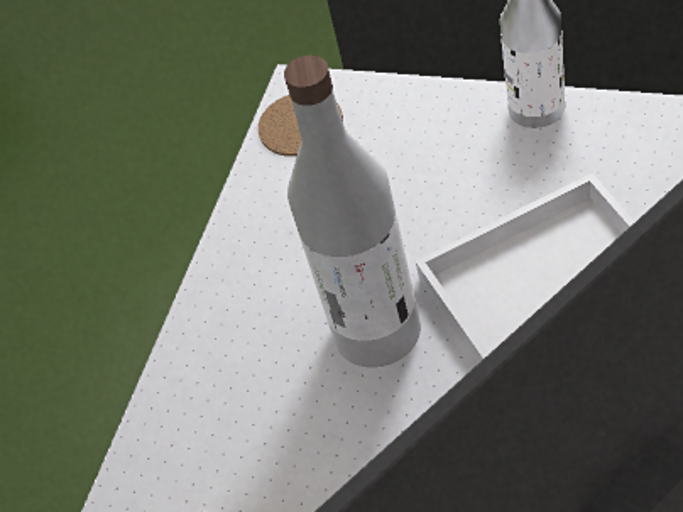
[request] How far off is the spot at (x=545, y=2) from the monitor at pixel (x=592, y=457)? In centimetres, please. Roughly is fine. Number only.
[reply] 58
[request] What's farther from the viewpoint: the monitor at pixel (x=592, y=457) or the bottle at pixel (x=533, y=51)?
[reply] bottle
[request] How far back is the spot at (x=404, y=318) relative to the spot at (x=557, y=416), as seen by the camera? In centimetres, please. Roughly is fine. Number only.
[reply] 47
